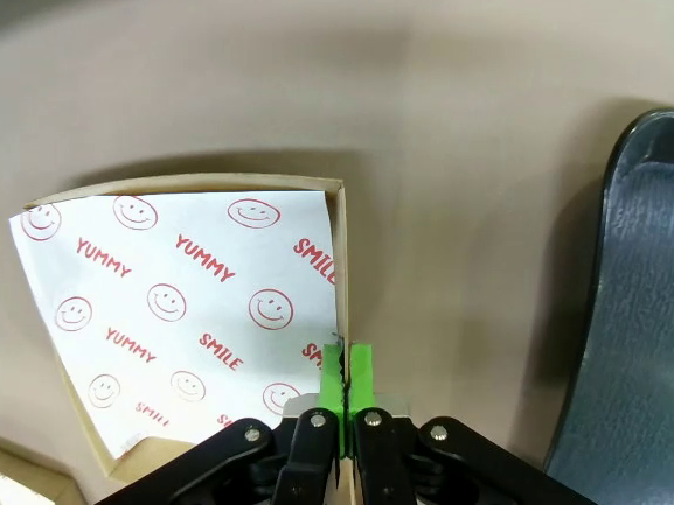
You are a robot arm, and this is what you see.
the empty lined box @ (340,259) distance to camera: 136 millimetres
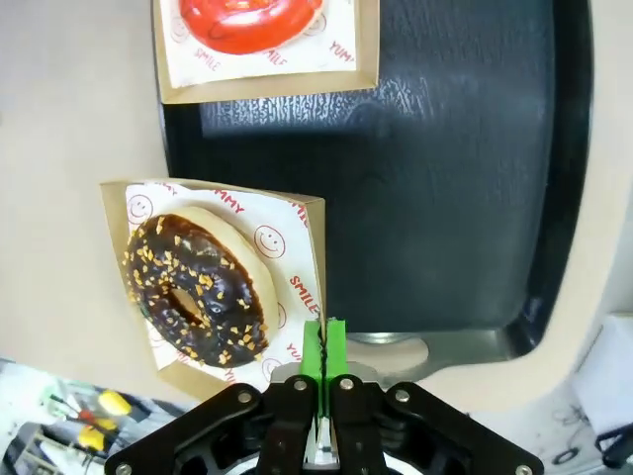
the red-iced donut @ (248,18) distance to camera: 162 millimetres
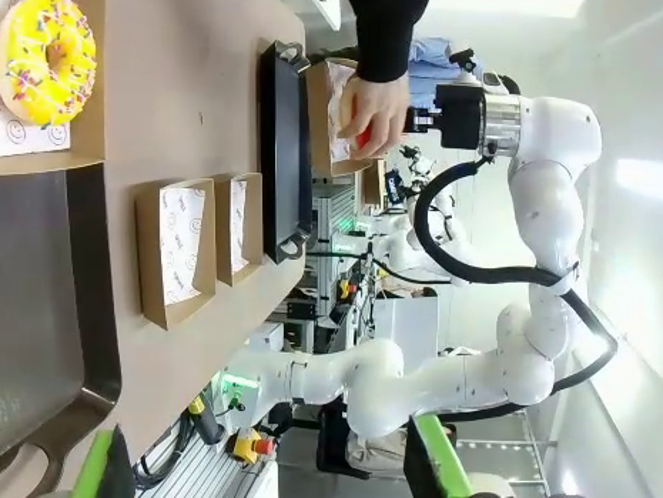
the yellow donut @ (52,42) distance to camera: 292 millimetres
